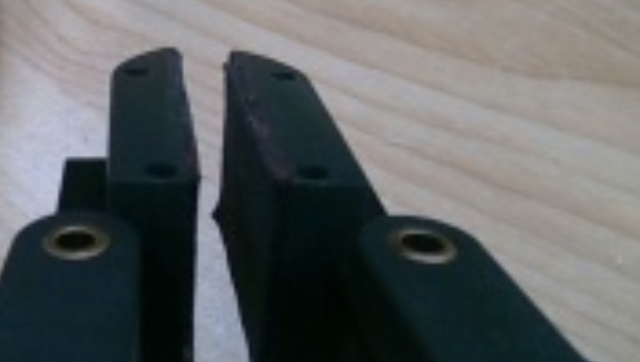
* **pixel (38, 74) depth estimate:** 14.9cm
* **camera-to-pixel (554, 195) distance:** 16.3cm
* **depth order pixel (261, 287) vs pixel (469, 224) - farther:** pixel (469, 224)
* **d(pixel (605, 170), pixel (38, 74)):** 11.2cm
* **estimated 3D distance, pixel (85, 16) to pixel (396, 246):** 11.0cm
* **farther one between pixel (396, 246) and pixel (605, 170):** pixel (605, 170)
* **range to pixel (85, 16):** 16.1cm
